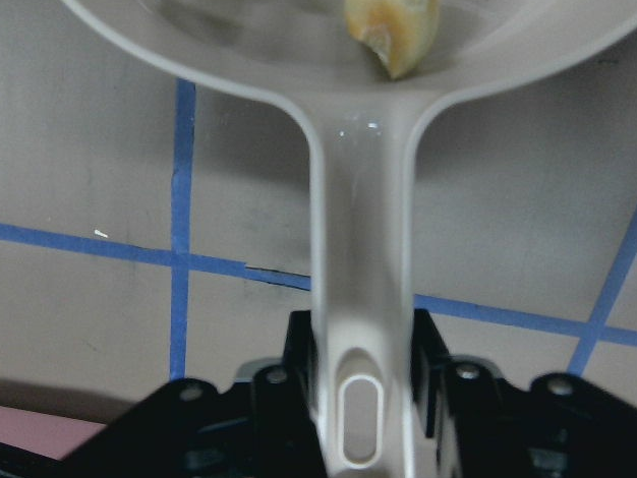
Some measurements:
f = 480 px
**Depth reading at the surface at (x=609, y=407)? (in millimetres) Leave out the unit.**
99

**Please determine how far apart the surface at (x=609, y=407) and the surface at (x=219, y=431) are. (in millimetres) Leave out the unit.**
82

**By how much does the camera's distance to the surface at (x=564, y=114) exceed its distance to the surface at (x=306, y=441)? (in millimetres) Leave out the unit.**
137

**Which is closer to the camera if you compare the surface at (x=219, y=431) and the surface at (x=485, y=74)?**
surface at (x=219, y=431)

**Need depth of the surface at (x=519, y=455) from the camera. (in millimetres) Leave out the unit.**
81

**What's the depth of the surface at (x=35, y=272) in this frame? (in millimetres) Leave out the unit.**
280

